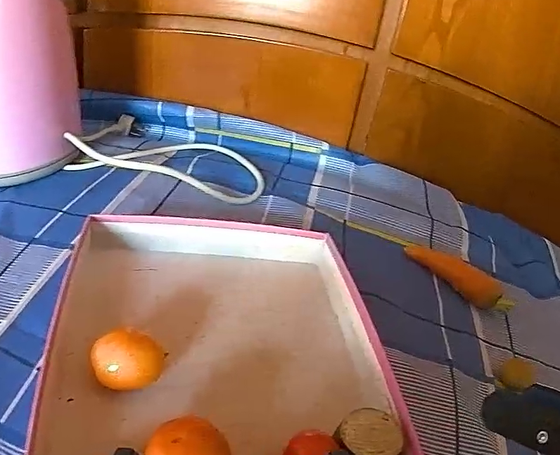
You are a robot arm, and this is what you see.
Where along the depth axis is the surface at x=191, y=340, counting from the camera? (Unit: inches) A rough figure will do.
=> The camera is 10 in from the surface at x=191, y=340.
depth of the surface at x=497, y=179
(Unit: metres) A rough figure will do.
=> Looks like 0.54 m.
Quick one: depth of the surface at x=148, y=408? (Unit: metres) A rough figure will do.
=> It's about 0.20 m away.
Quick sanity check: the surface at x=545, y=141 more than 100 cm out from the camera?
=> no
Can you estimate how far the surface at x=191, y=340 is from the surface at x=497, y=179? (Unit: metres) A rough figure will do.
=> They're about 0.47 m apart.
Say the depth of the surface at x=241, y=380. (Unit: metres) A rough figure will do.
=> The surface at x=241, y=380 sits about 0.24 m away.
